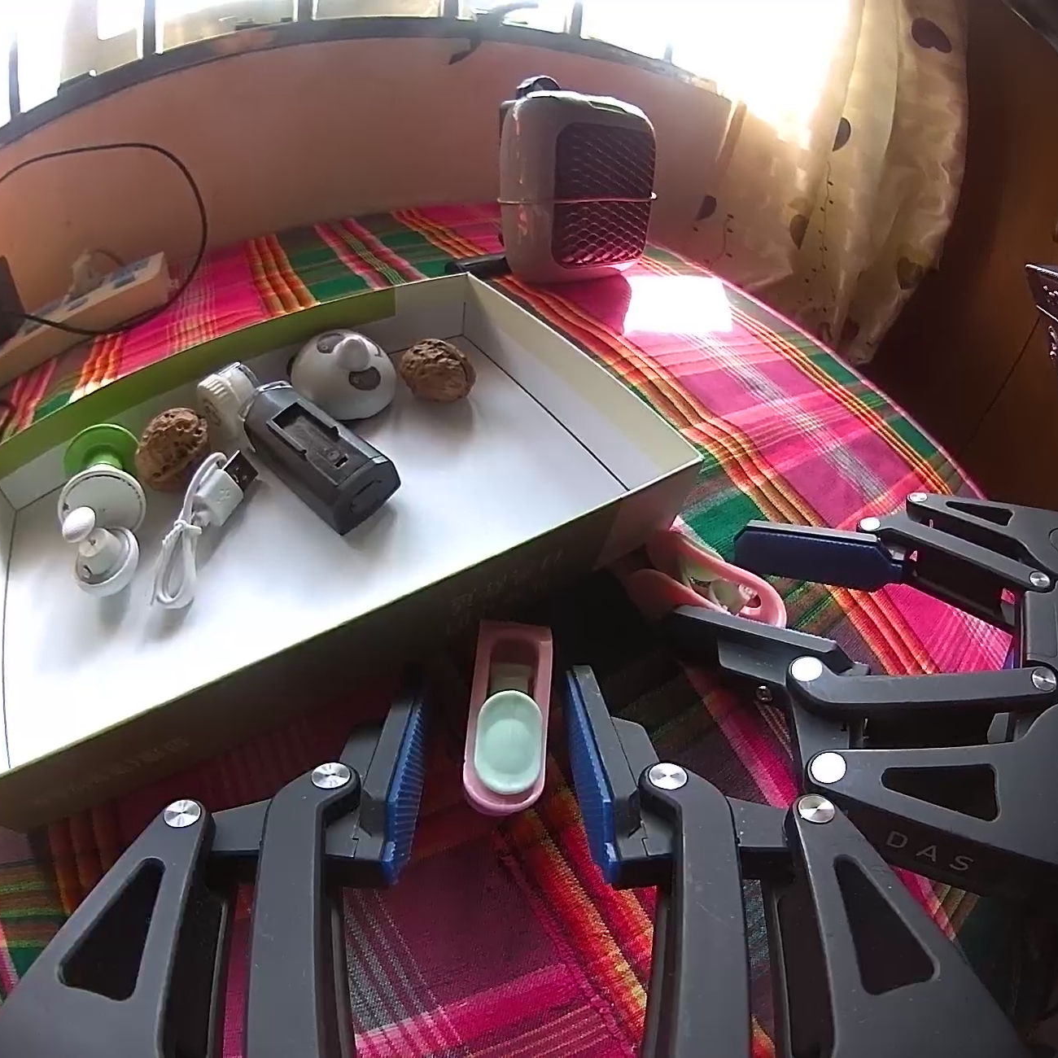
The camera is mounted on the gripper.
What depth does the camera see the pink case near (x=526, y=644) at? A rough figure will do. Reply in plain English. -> The camera depth at the pink case near (x=526, y=644) is 0.12 meters.
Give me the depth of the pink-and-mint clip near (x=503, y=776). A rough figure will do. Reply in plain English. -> The z-distance from the camera to the pink-and-mint clip near (x=503, y=776) is 0.10 meters.
